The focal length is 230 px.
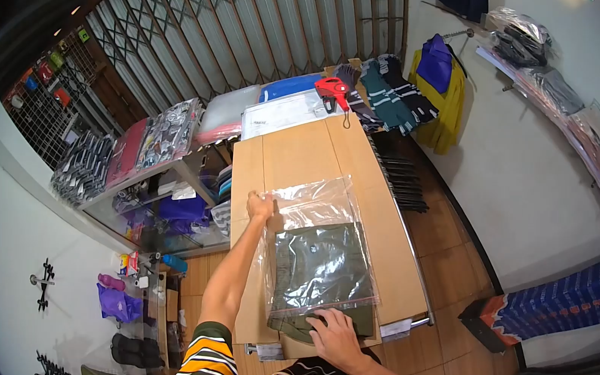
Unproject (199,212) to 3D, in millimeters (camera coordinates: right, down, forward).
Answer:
(-660, 155, 1421)

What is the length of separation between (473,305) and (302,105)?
1.57 m

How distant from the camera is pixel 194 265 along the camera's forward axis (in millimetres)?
1747

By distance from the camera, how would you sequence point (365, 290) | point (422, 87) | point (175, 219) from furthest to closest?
point (175, 219)
point (422, 87)
point (365, 290)

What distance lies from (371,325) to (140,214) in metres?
1.97

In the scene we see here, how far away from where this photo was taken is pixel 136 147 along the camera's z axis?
91.7 centimetres

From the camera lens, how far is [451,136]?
47.91 inches

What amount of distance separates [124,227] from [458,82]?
2.55 m

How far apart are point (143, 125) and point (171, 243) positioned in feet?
3.65

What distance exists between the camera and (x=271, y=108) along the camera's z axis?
101.0cm

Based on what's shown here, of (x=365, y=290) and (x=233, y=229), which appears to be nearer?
(x=365, y=290)

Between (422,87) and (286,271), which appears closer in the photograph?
(286,271)

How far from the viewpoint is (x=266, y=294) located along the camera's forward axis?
55.7 centimetres

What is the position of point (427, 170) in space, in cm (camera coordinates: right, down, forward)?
(102.3, -15.0, 166.3)

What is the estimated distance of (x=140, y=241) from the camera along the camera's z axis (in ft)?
5.08

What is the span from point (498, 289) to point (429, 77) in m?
1.52

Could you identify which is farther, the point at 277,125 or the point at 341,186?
the point at 277,125

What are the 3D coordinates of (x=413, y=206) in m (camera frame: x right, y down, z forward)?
(0.468, 0.075, 0.875)

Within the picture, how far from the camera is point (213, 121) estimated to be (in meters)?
1.16

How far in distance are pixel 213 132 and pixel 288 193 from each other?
611mm

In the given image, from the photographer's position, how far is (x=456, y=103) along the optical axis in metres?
1.06

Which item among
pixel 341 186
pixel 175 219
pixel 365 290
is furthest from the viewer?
pixel 175 219

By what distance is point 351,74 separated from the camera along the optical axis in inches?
44.25
